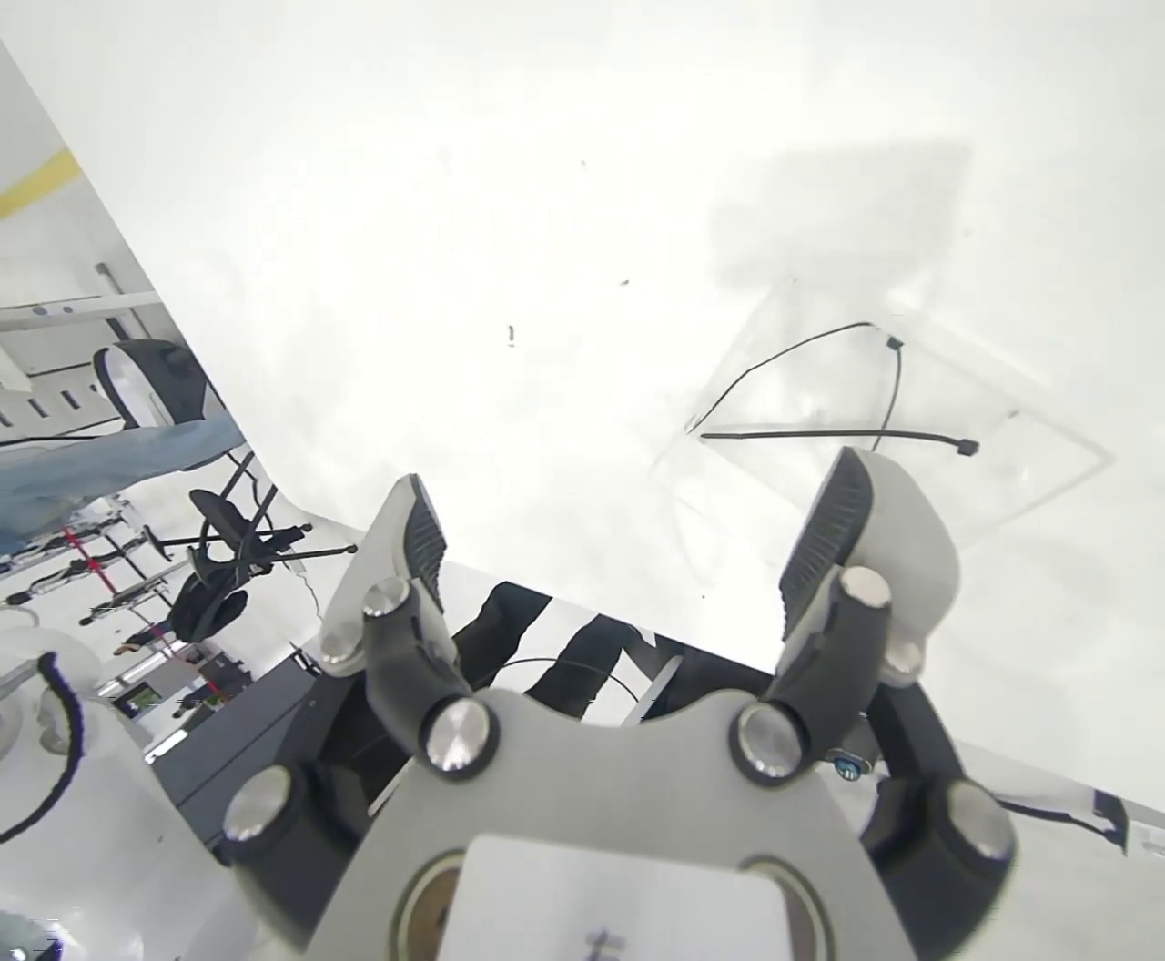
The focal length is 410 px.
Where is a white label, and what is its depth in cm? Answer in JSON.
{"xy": [528, 899], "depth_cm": 4.3}
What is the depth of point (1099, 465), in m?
0.13
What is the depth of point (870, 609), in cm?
7.1
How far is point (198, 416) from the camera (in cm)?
218.9
